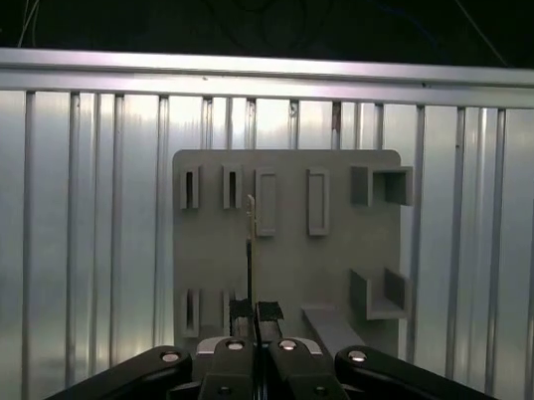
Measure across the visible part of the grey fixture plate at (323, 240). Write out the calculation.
True size ≈ 20.5 cm
Edges: (174, 251), (399, 251)
Apparent size = 399 - 174 = 225 px
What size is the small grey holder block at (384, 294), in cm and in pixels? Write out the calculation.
True size ≈ 5.0 cm
Edges: (349, 294), (410, 294)
Apparent size = 410 - 349 = 61 px
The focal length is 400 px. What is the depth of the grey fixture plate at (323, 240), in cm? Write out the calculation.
Depth = focal length * true size / apparent size = 400 * 20.5 / 225 = 36.4 cm
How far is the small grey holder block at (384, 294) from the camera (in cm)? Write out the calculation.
Depth = focal length * true size / apparent size = 400 * 5.0 / 61 = 32.8 cm
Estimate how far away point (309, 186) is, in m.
0.348
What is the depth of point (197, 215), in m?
0.353
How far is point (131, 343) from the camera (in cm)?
36.1
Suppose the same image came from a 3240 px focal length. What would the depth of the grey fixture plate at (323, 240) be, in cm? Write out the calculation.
Depth = focal length * true size / apparent size = 3240 * 20.5 / 225 = 295.2 cm
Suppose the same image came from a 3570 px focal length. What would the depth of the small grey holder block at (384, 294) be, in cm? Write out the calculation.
Depth = focal length * true size / apparent size = 3570 * 5.0 / 61 = 292.6 cm
